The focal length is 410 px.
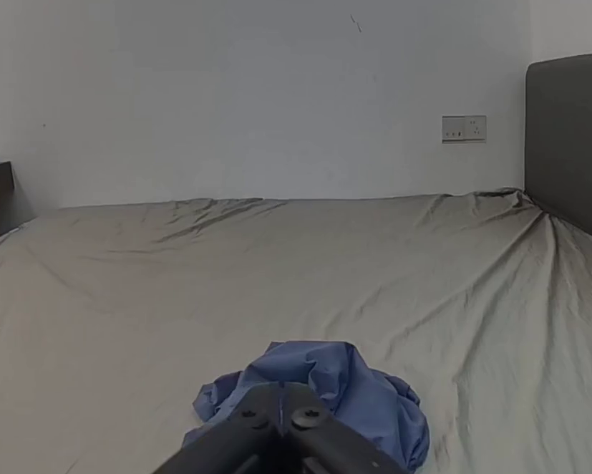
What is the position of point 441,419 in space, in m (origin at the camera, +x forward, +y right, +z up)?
(0.447, 0.177, -0.225)

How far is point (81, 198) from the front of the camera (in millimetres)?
1622

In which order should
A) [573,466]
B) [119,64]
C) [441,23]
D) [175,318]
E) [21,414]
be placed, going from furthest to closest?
1. [119,64]
2. [441,23]
3. [175,318]
4. [21,414]
5. [573,466]

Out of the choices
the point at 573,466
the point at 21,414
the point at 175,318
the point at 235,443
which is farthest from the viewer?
the point at 175,318

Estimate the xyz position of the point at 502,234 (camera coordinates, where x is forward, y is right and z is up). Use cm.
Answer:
(101.8, 56.1, 0.1)

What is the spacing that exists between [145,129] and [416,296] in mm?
1237

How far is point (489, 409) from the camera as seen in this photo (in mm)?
447

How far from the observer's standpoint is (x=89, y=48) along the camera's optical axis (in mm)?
1408

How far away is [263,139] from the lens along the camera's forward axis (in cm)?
147.4

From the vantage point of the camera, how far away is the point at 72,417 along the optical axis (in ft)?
1.522

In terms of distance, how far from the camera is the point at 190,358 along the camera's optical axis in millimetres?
606

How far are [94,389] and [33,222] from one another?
4.046 feet

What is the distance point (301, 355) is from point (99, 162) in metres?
1.456

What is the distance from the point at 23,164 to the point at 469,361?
1.921m

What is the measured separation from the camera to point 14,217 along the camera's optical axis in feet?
5.547

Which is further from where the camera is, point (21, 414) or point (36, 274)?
point (36, 274)

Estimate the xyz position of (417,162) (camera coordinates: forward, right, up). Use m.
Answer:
(1.449, 0.453, 0.272)

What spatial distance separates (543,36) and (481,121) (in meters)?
0.401

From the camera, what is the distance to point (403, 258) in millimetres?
930

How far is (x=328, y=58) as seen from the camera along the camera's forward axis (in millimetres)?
1358

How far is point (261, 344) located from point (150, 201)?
114.2 cm

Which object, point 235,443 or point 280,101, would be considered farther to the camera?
point 280,101

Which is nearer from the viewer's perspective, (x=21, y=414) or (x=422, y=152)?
(x=21, y=414)
